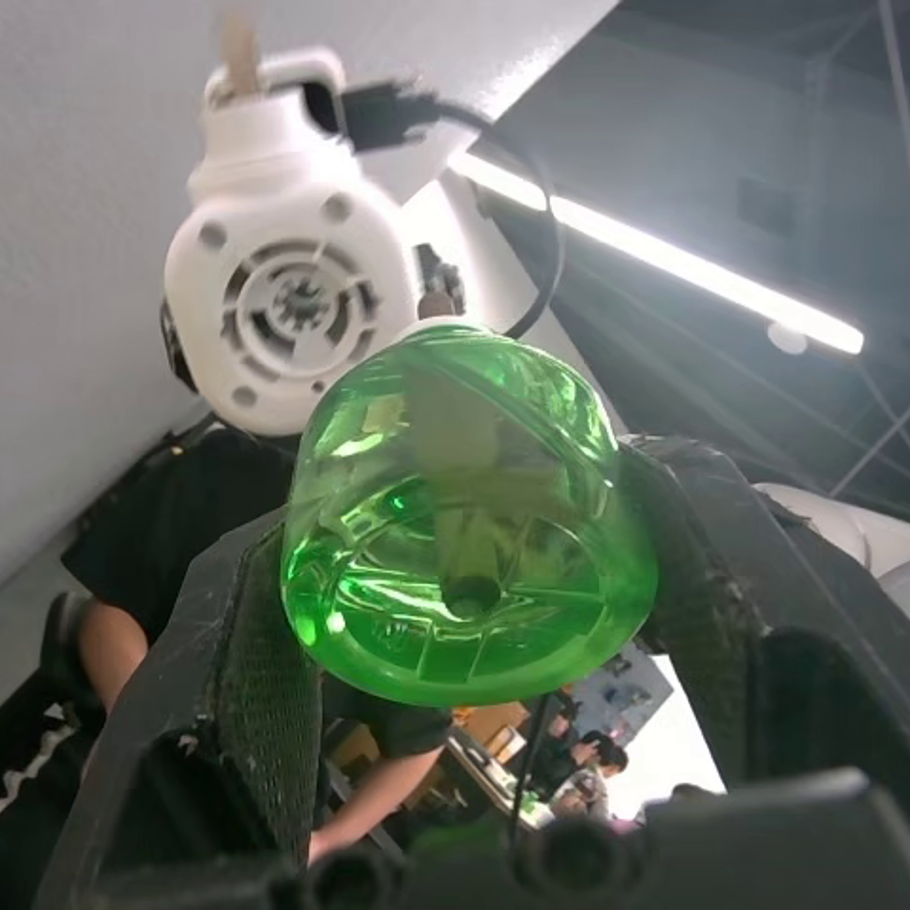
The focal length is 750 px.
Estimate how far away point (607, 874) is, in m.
0.05
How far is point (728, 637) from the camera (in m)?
0.07
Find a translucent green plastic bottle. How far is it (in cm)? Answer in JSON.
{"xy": [471, 560], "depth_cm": 8.8}
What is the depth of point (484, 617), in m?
0.09
